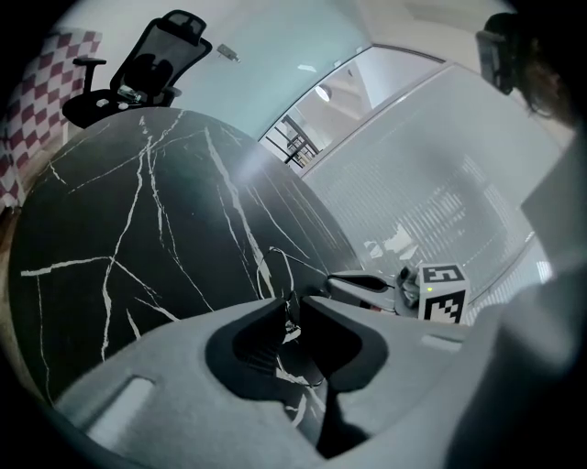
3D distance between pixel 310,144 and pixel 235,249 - 2.49 meters.
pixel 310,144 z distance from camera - 2.09 meters.
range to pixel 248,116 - 1.16 meters.
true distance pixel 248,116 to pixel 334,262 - 1.65 meters.
